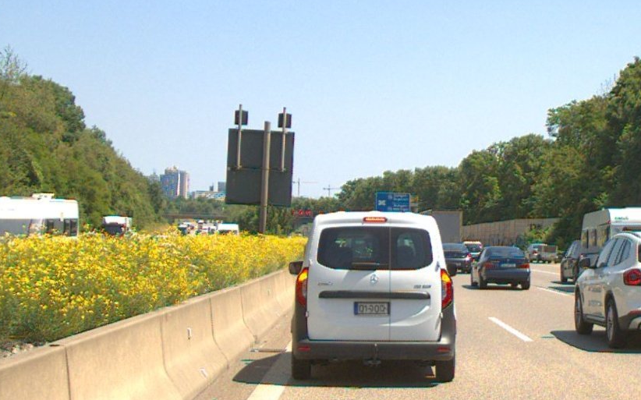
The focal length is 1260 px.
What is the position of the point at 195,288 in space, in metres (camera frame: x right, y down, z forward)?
(-1.37, 0.93, 13.92)

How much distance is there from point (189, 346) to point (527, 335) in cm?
868

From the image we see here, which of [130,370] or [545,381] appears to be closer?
[130,370]

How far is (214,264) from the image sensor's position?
1712 cm

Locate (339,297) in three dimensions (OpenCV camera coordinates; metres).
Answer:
(0.20, 0.95, 12.86)

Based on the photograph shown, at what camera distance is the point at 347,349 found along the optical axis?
1280 cm

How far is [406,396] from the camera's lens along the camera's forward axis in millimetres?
12359

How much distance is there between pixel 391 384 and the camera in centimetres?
1347

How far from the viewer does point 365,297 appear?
42.1 ft

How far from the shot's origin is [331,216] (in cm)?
1316

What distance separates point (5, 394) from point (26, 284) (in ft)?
12.2

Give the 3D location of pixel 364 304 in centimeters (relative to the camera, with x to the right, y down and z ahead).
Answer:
(45, 102, 1288)

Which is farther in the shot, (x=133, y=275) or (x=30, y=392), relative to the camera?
(x=133, y=275)

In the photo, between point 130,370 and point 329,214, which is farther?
point 329,214

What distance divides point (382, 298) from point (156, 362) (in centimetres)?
289

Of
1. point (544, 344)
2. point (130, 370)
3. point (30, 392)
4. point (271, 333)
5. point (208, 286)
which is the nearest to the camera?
point (30, 392)

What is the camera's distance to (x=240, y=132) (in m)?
34.9

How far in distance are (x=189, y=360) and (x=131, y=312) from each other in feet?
4.88

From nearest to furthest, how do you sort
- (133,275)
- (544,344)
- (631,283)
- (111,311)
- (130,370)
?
(130,370)
(111,311)
(133,275)
(631,283)
(544,344)

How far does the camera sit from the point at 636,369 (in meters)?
15.0

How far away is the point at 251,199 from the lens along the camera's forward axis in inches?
1375

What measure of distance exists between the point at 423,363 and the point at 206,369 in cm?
233

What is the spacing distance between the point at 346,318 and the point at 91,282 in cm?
316
